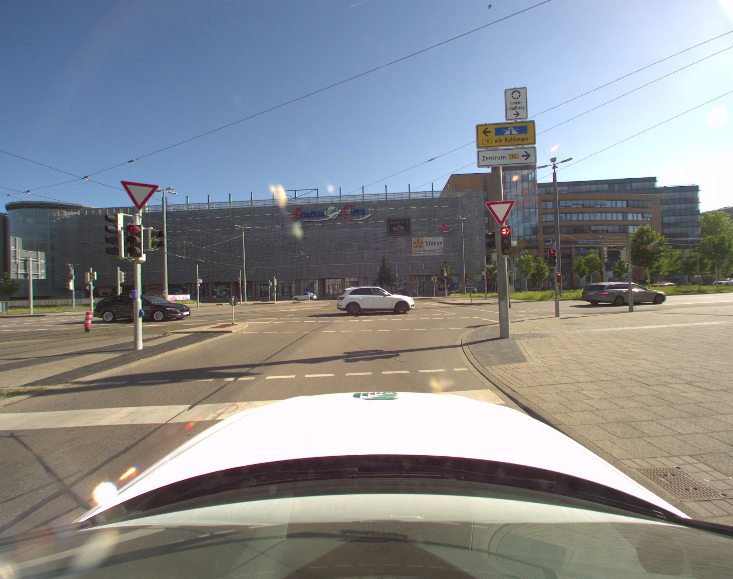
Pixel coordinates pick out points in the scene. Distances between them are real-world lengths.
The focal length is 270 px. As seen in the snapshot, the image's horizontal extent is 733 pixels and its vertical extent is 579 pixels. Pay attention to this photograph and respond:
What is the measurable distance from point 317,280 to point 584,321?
57624 mm

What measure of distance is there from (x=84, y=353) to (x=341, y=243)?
57.8 metres

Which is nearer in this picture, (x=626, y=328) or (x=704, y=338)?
(x=704, y=338)

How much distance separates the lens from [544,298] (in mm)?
23844

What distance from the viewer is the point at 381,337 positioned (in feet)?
28.8

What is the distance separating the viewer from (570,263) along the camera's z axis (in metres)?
66.8

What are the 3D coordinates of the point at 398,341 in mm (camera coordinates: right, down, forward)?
(769, 1546, 7990)

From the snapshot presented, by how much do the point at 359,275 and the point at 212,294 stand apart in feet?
117

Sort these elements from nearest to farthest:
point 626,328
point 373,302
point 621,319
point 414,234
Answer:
point 626,328
point 621,319
point 373,302
point 414,234

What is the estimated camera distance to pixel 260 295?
64552 mm

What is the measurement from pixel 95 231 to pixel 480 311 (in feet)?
301

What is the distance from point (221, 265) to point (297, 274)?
60.6 ft

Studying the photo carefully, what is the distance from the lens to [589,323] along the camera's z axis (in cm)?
989

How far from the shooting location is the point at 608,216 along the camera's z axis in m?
67.4

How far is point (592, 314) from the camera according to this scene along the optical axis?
42.6ft

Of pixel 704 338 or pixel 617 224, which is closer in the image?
pixel 704 338

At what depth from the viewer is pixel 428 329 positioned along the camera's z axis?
10277 mm

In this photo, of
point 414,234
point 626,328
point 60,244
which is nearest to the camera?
point 626,328

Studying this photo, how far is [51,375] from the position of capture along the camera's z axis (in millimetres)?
4993

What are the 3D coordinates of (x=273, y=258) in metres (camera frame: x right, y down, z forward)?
(-23.03, -6.85, 63.96)

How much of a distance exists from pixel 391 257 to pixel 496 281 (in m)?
26.8

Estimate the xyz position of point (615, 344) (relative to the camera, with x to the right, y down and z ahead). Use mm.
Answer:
(5541, 1278, 6239)

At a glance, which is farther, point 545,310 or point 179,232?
point 179,232
